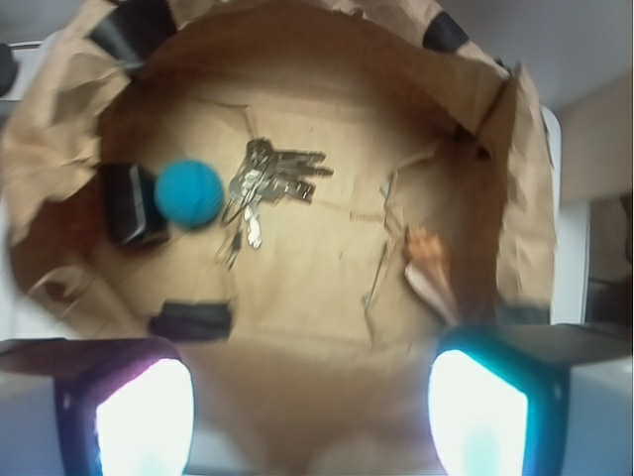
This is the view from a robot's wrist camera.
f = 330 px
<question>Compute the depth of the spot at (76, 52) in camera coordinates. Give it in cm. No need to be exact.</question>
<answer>About 12 cm</answer>
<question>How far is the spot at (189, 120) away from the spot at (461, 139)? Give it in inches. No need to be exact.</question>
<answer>About 8 in</answer>
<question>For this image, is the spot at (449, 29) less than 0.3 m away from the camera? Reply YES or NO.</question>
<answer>YES</answer>
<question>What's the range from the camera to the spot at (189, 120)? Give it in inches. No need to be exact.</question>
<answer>About 9 in</answer>
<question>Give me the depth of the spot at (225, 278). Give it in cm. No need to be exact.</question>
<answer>About 22 cm</answer>
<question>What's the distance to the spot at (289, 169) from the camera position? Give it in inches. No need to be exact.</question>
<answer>About 9 in</answer>
